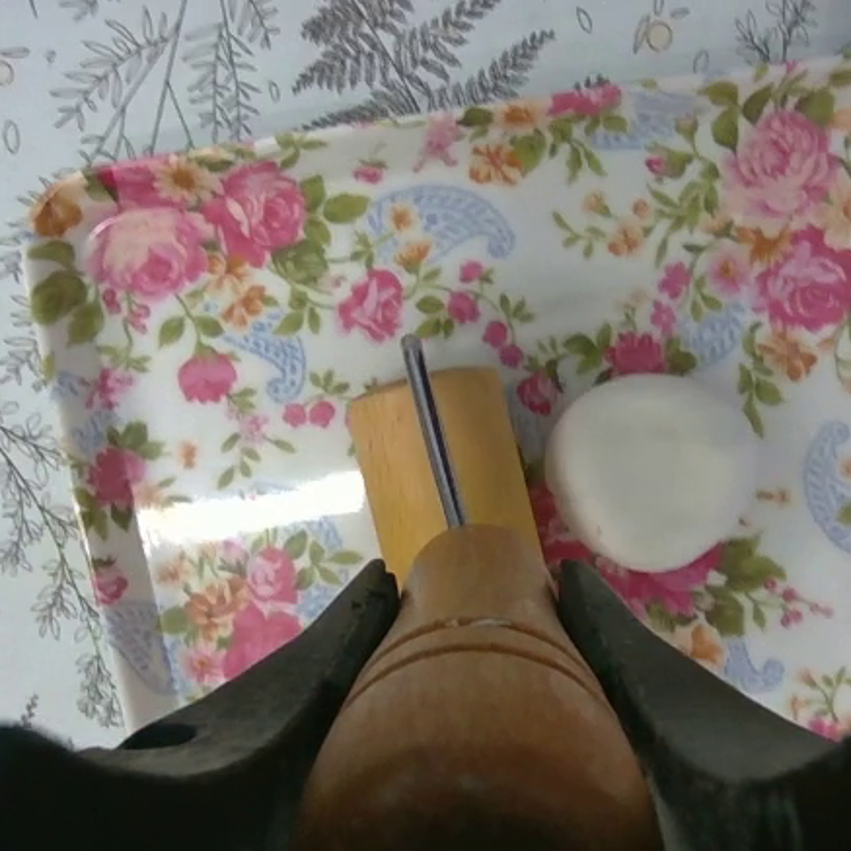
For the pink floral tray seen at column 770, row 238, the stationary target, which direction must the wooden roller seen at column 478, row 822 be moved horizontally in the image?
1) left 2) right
2) right
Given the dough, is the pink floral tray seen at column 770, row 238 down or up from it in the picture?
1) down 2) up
2) up
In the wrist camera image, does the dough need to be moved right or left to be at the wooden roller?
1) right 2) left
2) left
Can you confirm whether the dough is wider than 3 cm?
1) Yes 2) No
1) Yes
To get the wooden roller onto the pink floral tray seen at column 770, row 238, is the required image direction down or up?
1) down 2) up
2) up
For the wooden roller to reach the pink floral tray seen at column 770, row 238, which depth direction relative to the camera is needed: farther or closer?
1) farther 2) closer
1) farther
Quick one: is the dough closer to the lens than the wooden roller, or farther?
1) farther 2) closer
1) farther
